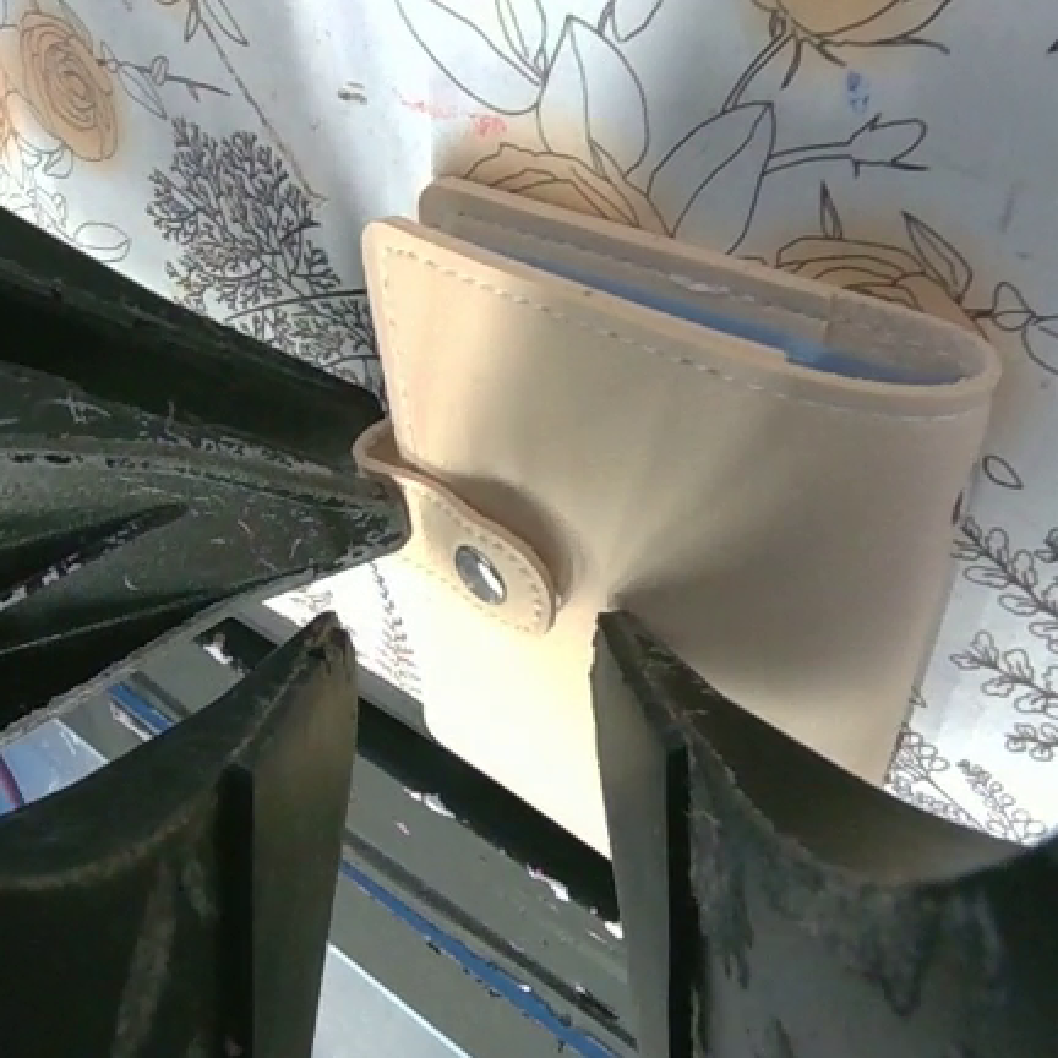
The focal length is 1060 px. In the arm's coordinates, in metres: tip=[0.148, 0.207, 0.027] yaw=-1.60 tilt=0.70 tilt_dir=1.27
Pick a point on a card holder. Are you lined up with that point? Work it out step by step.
Card holder: at (674, 446)
Spot straight below the gripper: (512, 597)
Error right in the image ≈ 0.022 m
Error up in the image ≈ 0.037 m
Image right, in the arm's axes = (cos(yaw), sin(yaw)) = (cos(-1.60), sin(-1.60)) = (-0.029, -1.000)
Image up, in the arm's axes = (-sin(yaw), cos(yaw)) = (1.000, -0.029)
Move = error right × image right + error up × image up = 0.022 × (-0.029, -1.000) + 0.037 × (1.000, -0.029) = (0.036, -0.023) m
Goal = tip + move = (0.148, 0.207) + (0.036, -0.023) = (0.184, 0.184) m
Distance to move = √(0.036² + (-0.023)²) = 0.043 m
Lined up (within 0.02 m)? 0.043 ≥ 0.02, so no
